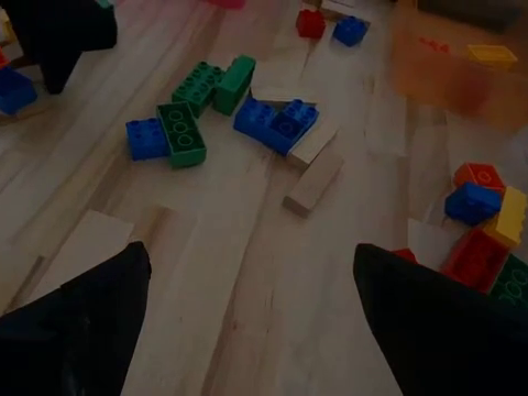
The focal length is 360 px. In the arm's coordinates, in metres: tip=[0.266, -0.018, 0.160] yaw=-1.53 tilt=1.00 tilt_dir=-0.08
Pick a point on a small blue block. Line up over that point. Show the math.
Small blue block: at (147, 142)
Spot straight below the gripper: (198, 373)
Offset right in the image ≈ -0.056 m
Offset up in the image ≈ 0.183 m
Image right, in the arm's axes = (cos(yaw), sin(yaw)) = (cos(-1.53), sin(-1.53)) = (0.041, -0.999)
Image up, in the arm's axes = (-sin(yaw), cos(yaw)) = (0.999, 0.041)
Move = offset right · image right + offset up · image up = -0.056 · (0.041, -0.999) + 0.183 · (0.999, 0.041) = (0.181, 0.063) m
Target = tip + move = (0.266, -0.018) + (0.181, 0.063) = (0.447, 0.045) m
Distance to move = √(0.181² + 0.063²) = 0.192 m
Lined up before moving (within 0.02 m)? 0.192 ≥ 0.02, so no
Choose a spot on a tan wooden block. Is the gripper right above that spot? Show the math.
Tan wooden block: at (301, 199)
Spot straight below the gripper: (198, 373)
Offset right in the image ≈ 0.084 m
Offset up in the image ≈ 0.140 m
Image right, in the arm's axes = (cos(yaw), sin(yaw)) = (cos(-1.53), sin(-1.53)) = (0.041, -0.999)
Image up, in the arm's axes = (-sin(yaw), cos(yaw)) = (0.999, 0.041)
Move = offset right · image right + offset up · image up = 0.084 · (0.041, -0.999) + 0.140 · (0.999, 0.041) = (0.143, -0.078) m
Target = tip + move = (0.266, -0.018) + (0.143, -0.078) = (0.409, -0.096) m
Distance to move = √(0.143² + (-0.078)²) = 0.163 m
Lined up (within 0.02 m)? 0.163 ≥ 0.02, so no
